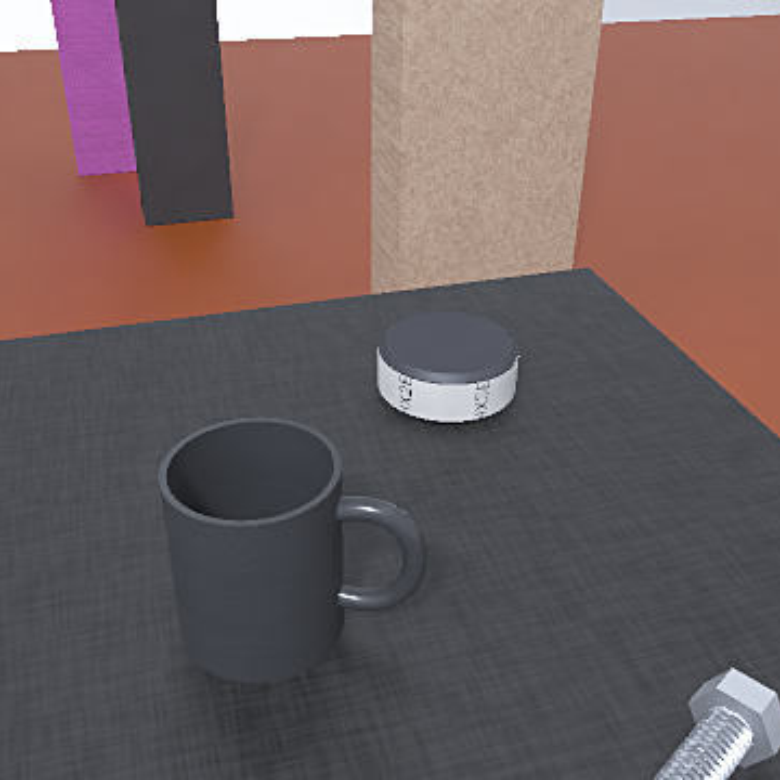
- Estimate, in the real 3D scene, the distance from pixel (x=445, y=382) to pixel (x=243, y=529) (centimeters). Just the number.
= 21.6
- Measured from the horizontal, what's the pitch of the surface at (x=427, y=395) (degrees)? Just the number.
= 90
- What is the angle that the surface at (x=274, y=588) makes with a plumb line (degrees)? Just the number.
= 0
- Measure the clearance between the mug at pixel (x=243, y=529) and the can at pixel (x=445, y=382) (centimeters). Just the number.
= 13.8
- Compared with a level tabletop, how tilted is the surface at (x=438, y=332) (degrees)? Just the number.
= 0
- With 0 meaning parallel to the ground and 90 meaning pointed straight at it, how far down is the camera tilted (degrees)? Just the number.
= 32
